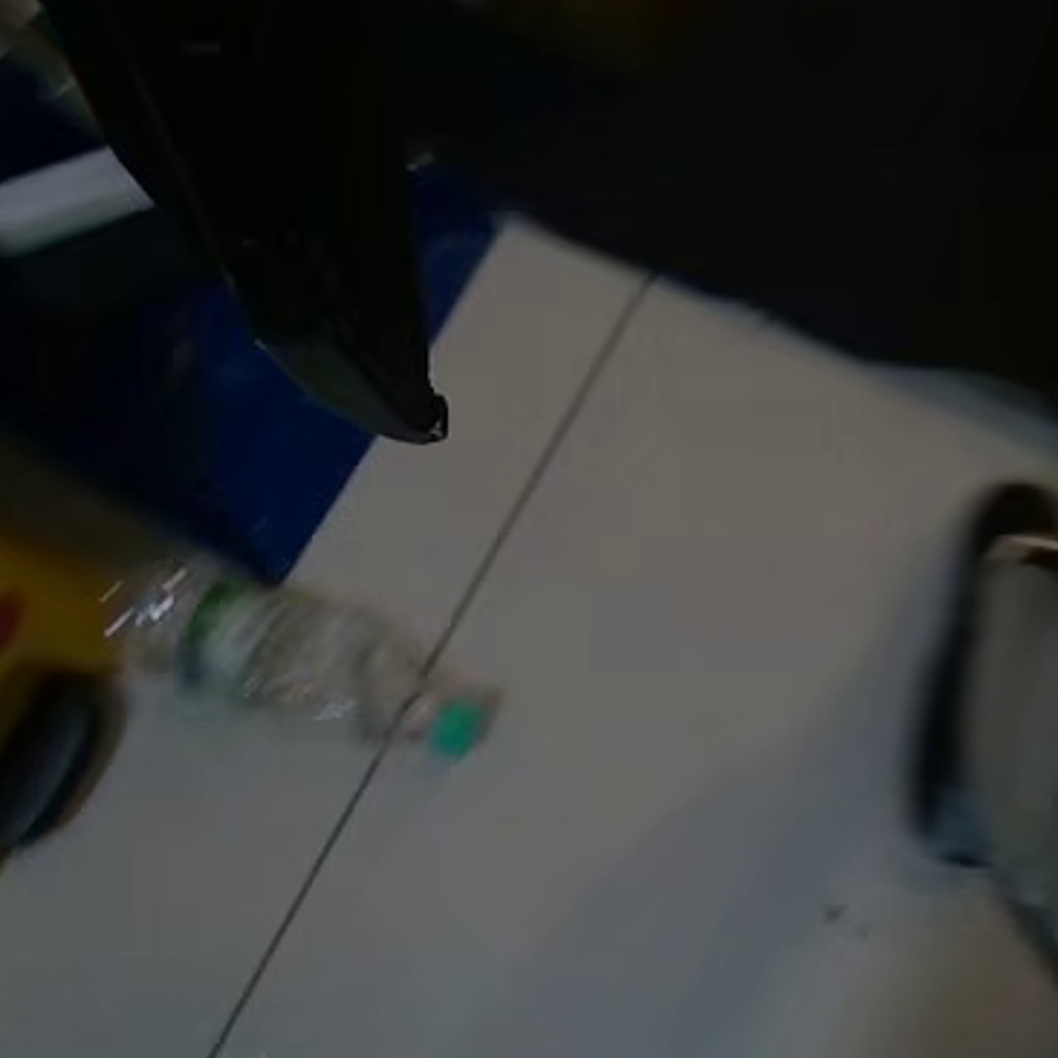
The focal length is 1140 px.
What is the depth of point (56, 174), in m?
0.610
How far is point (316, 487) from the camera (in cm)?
65.4
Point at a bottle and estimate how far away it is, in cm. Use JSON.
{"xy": [293, 651], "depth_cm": 62.8}
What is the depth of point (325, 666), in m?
0.626
